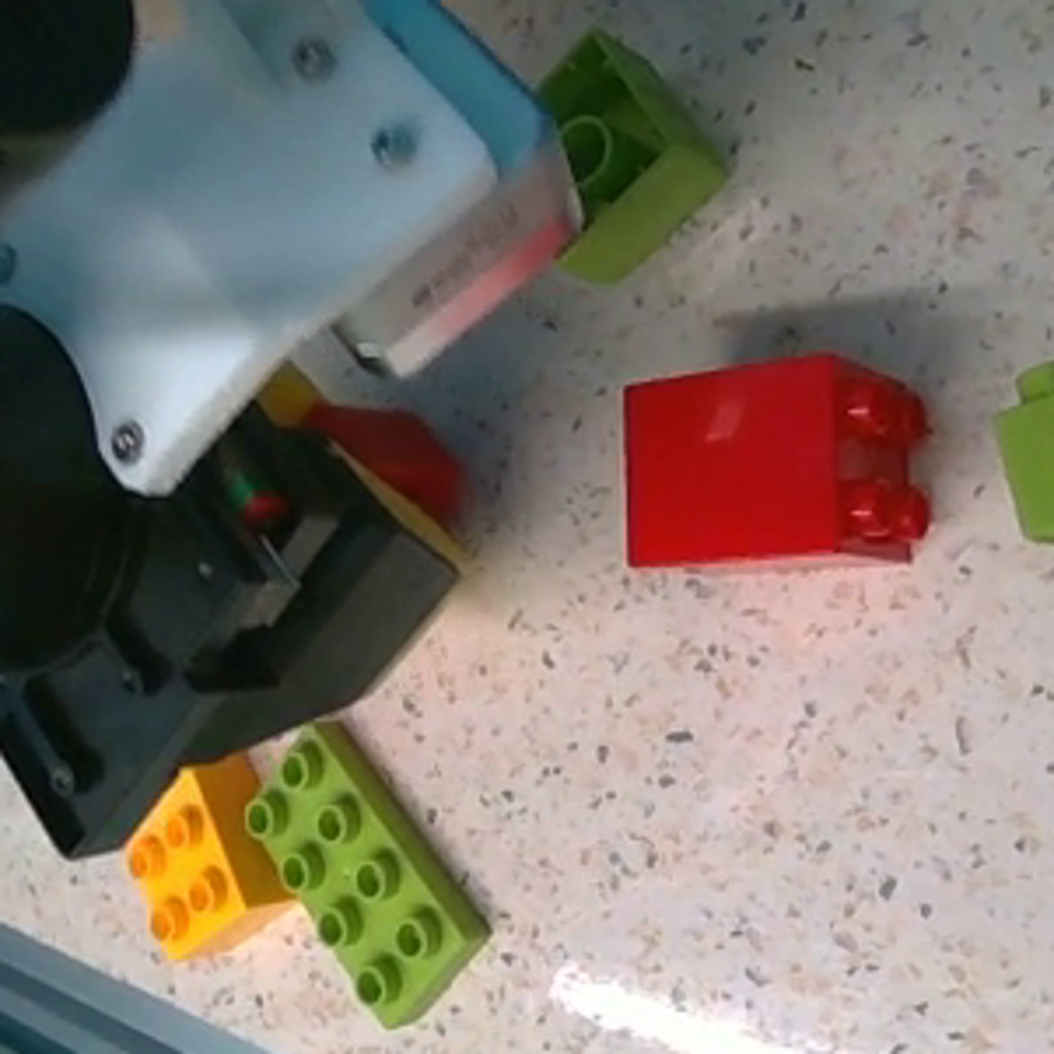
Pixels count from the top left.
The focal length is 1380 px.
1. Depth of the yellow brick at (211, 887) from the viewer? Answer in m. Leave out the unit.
0.311
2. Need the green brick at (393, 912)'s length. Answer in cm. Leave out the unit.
6.3
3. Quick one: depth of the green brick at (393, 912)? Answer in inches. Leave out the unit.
11.6
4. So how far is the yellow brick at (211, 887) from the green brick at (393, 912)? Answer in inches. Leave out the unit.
1.8
